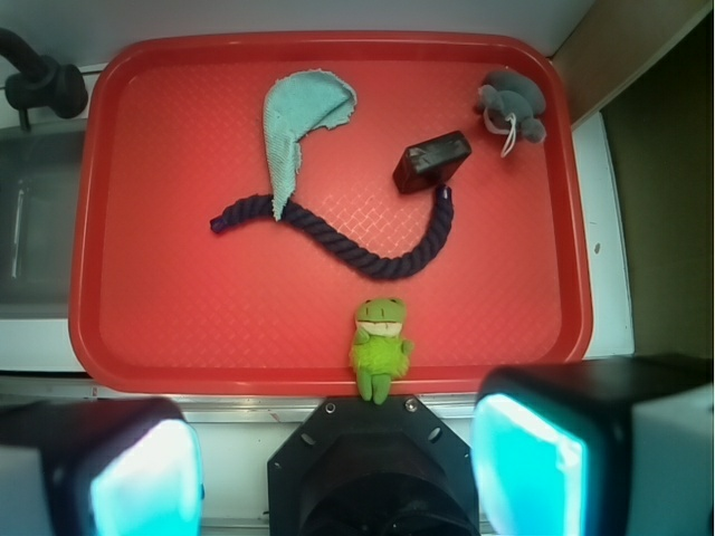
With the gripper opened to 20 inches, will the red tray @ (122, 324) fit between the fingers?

yes

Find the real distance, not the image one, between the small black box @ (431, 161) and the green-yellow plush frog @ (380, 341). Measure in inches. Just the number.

5.4

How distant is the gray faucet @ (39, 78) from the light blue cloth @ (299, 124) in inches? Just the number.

8.7

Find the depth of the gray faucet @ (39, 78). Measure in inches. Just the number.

10.9

